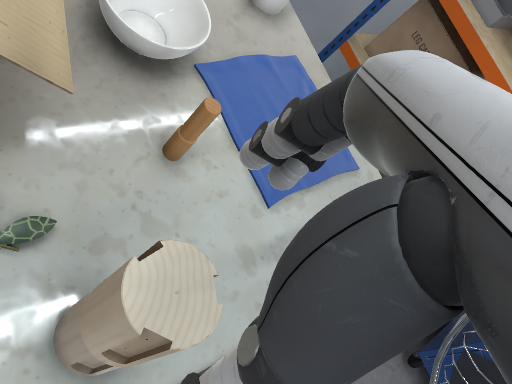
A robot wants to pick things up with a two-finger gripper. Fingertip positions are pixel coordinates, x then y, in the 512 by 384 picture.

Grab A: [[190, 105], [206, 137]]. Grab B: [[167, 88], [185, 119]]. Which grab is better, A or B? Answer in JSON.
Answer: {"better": "A", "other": "finger_hits_object"}

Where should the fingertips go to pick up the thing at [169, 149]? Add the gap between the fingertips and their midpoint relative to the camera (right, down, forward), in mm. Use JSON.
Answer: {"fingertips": [[184, 108], [213, 134]], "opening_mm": 43, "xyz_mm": [-64, -79, 496]}

